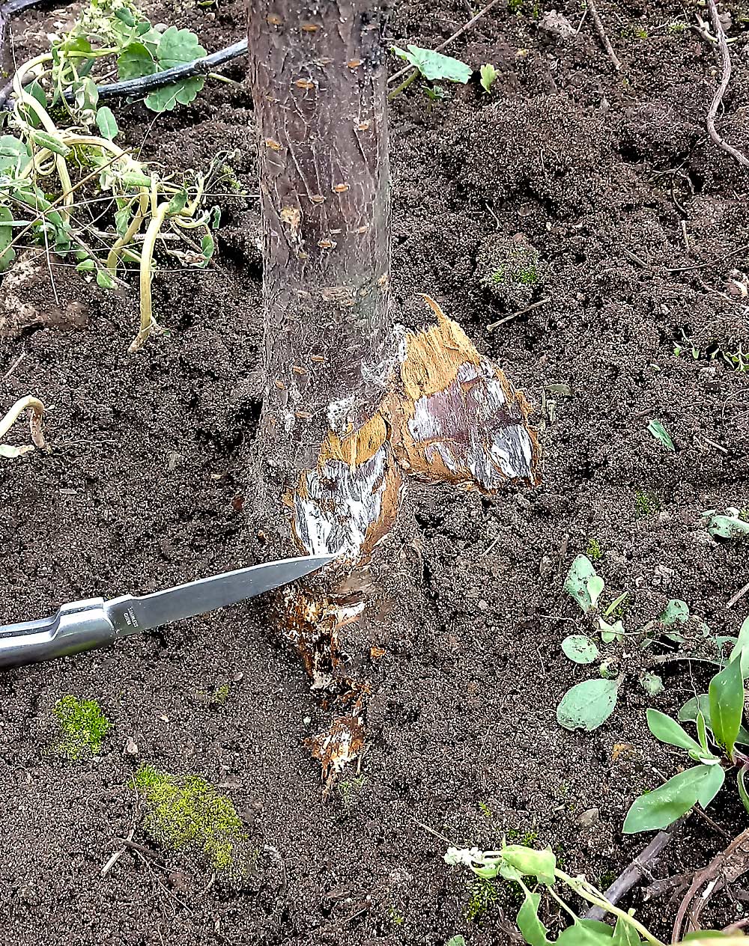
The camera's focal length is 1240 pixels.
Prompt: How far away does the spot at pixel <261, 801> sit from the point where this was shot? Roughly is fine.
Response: About 44 cm

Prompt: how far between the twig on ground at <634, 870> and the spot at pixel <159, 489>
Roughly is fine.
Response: About 23 cm

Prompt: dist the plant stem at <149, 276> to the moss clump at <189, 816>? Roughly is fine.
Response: About 21 cm

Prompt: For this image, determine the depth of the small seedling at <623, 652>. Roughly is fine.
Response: About 46 cm

